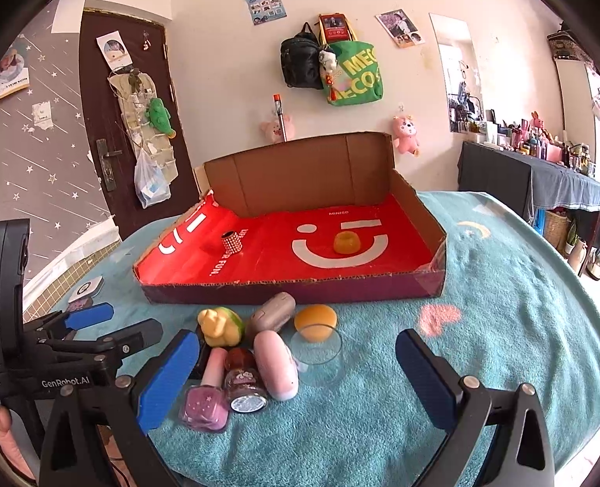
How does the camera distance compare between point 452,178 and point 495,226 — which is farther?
point 452,178

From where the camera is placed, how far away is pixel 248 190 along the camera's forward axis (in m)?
0.46

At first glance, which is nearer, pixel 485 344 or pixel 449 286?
pixel 485 344

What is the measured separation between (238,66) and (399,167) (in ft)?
3.93

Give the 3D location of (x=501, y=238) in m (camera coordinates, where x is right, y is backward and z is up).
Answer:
(0.315, -0.277, 0.016)

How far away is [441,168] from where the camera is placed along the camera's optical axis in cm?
132.1

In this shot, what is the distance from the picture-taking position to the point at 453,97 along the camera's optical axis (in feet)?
3.53

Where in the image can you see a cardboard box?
[296, 294]

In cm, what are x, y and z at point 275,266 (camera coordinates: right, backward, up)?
(-3.2, -30.6, -3.0)

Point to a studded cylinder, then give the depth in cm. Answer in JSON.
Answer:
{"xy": [232, 242], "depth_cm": 35.0}

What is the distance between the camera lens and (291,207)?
463 mm

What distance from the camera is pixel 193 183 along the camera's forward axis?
5.070 ft

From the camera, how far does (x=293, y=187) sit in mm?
443

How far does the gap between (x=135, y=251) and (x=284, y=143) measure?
42.0cm

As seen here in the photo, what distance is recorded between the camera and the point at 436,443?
92mm

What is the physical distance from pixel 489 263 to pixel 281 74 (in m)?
1.44

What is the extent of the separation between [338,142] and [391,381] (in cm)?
37.0

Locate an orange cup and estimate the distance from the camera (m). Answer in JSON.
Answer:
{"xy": [346, 242], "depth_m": 0.303}

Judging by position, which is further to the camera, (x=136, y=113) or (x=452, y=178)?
(x=452, y=178)

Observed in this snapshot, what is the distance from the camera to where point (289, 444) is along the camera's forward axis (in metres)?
0.12
